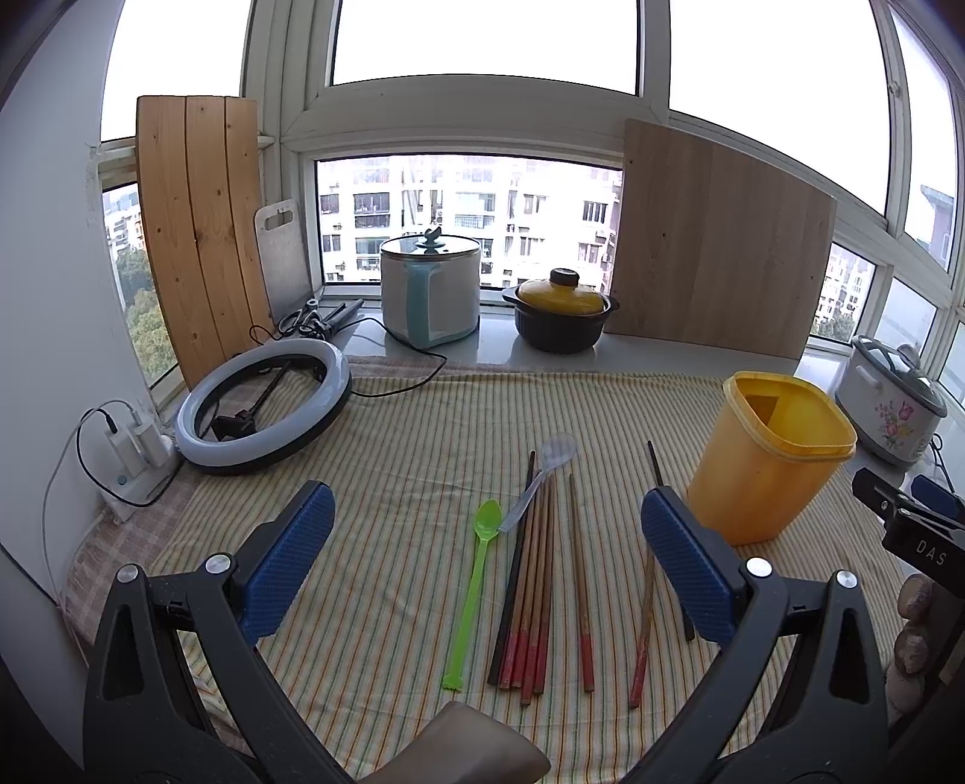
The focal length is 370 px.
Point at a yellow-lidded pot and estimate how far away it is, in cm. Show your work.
Location: (561, 295)
Edges: (521, 284), (603, 298)
Size in the image = √((603 − 521)² + (298 − 284)²) = 83 px
Actual size ≈ 13.7 cm
Depth = focal length × actual size / size in the image = 370 × 13.7 / 83 = 61.1 cm
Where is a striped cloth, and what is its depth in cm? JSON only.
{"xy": [356, 654], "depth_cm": 20.0}
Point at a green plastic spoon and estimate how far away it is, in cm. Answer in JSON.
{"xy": [490, 515], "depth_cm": 31.4}
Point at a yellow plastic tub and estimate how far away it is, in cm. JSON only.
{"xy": [778, 442], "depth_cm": 20.4}
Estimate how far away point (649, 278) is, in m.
0.624
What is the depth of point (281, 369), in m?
0.462
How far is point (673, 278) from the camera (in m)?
0.619
